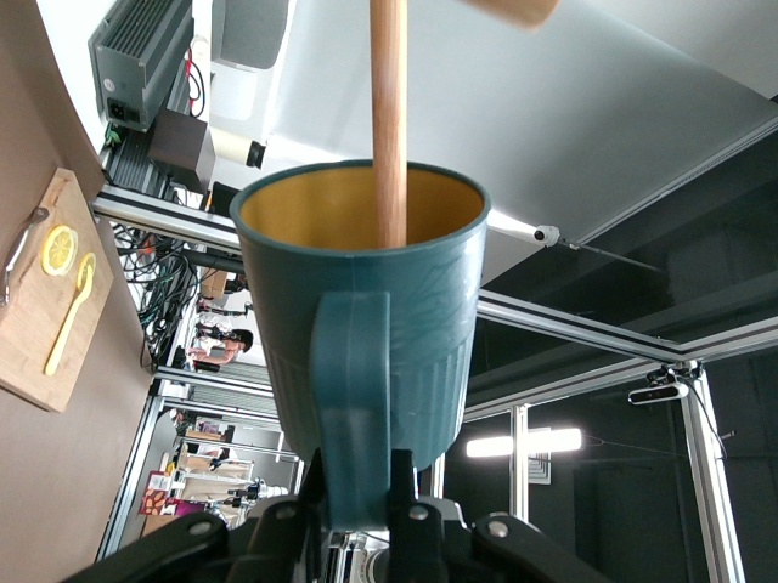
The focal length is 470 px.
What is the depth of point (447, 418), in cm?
15.1
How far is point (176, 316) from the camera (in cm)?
159.6
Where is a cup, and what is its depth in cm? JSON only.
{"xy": [365, 316], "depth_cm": 10.9}
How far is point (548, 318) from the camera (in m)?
0.934
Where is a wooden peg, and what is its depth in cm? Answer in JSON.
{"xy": [390, 122], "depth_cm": 13.2}
